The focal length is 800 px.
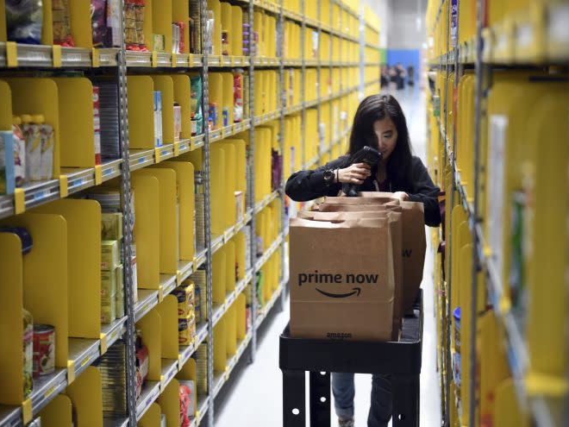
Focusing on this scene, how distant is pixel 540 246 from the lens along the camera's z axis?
3.25 feet

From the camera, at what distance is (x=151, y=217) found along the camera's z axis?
3.20m

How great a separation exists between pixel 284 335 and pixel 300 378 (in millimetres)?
146

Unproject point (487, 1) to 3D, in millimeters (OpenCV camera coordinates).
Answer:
(445, -465, 1748)

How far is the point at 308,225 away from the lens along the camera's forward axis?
2298 millimetres

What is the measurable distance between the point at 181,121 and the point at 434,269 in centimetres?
313

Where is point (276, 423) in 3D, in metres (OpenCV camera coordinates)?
(-0.04, 1.12, 4.23)

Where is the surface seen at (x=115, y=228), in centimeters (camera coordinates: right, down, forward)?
(-60, 5, 282)

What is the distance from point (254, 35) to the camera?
5.19m

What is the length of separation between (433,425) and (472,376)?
2621mm

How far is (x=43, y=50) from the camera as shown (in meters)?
2.16

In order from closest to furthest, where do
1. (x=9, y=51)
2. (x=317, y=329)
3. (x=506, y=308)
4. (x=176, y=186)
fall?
(x=506, y=308)
(x=9, y=51)
(x=317, y=329)
(x=176, y=186)

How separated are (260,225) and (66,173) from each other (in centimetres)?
324

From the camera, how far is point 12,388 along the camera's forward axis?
2099 millimetres

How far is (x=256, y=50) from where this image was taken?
5.22 meters

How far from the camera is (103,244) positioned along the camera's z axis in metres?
2.74

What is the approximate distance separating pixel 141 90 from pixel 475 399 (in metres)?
1.91

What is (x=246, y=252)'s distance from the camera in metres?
4.99

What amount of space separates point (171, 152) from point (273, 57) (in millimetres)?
2641

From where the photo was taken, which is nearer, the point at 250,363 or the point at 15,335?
the point at 15,335

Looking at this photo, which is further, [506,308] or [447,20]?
[447,20]

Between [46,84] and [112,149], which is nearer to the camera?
[46,84]

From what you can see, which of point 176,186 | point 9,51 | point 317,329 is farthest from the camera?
point 176,186
